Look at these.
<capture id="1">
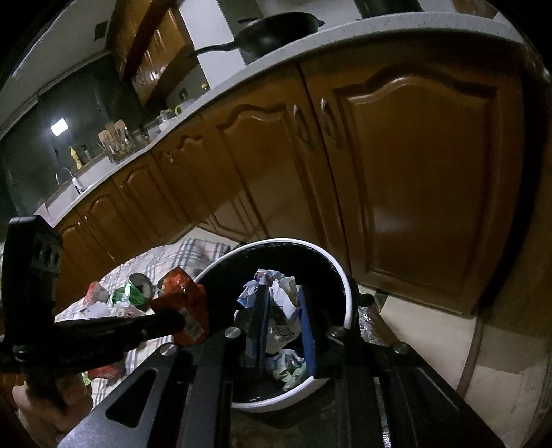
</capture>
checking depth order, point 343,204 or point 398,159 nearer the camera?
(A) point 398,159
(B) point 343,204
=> (A) point 398,159
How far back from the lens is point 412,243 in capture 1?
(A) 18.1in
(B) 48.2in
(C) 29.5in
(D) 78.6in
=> (A) 18.1in
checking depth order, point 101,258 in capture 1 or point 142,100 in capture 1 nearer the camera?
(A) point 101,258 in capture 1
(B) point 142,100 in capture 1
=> (A) point 101,258 in capture 1
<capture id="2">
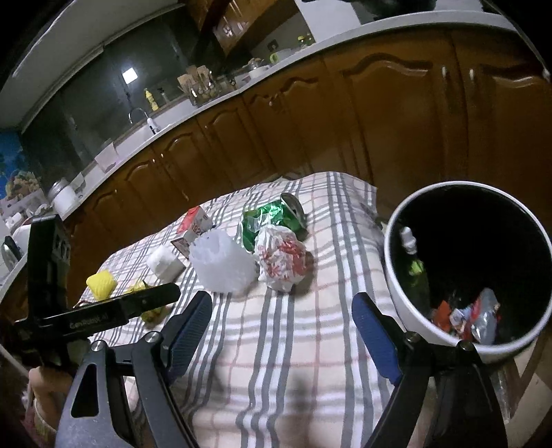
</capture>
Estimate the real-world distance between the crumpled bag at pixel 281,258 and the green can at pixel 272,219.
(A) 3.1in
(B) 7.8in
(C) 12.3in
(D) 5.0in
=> (A) 3.1in
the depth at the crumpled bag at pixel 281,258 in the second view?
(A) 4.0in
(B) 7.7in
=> (B) 7.7in
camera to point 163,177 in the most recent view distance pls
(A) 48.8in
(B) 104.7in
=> (A) 48.8in
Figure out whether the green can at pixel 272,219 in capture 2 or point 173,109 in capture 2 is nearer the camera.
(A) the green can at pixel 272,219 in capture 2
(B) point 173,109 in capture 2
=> (A) the green can at pixel 272,219 in capture 2
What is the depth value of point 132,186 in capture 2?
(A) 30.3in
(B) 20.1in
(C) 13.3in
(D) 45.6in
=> (D) 45.6in
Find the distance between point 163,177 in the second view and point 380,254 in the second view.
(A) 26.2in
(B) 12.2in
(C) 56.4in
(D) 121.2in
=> (C) 56.4in
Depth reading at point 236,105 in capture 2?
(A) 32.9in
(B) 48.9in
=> (B) 48.9in
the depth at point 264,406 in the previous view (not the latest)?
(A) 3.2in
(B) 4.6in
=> (B) 4.6in
